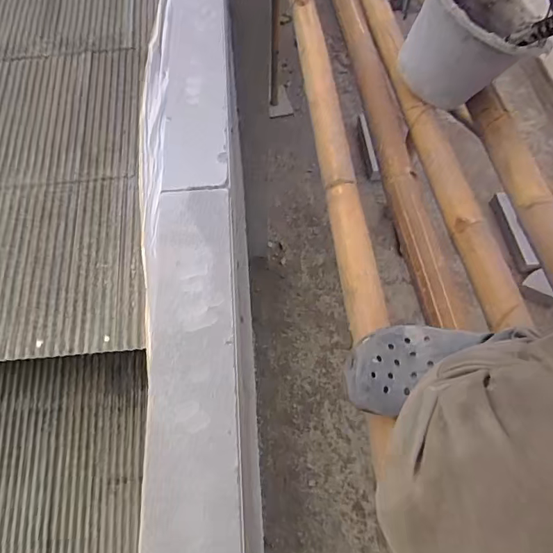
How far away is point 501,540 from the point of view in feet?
0.563

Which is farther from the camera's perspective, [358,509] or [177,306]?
[358,509]

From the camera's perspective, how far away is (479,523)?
0.582 feet

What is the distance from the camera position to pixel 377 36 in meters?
1.051

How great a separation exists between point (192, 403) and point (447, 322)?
381 millimetres

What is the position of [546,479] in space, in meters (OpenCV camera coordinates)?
(0.104, 0.078, 0.180)

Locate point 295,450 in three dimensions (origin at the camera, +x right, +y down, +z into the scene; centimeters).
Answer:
(11.0, 102.9, 271.0)

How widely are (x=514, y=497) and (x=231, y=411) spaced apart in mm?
356

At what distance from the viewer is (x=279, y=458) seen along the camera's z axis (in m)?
2.678

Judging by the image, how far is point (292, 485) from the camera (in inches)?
103.30

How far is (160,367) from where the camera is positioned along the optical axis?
516mm

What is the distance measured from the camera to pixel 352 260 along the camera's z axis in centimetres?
68.7

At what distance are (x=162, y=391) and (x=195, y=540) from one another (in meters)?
0.152

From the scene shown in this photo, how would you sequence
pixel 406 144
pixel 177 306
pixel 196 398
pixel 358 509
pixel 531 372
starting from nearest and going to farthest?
1. pixel 531 372
2. pixel 196 398
3. pixel 177 306
4. pixel 406 144
5. pixel 358 509

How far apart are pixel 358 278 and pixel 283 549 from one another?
232.7cm

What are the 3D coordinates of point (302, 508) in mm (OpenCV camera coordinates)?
(144, 1309, 2576)

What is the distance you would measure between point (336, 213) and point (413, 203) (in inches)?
5.47

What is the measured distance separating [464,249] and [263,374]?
2291 millimetres

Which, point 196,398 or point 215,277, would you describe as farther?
point 215,277

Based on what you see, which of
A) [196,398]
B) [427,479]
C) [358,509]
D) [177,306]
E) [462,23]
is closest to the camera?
[427,479]

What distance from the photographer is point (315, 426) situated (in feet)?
9.173

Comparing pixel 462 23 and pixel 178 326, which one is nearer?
pixel 178 326

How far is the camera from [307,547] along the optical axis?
2.481 meters
